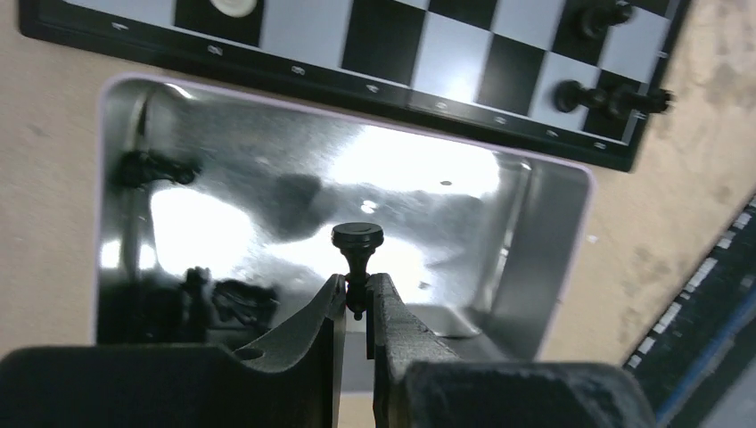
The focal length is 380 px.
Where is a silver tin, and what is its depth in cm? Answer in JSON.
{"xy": [553, 259], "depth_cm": 19.1}
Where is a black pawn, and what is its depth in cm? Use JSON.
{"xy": [357, 237], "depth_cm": 13.5}
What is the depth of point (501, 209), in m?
0.215
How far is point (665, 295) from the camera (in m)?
0.275
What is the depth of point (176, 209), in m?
0.170
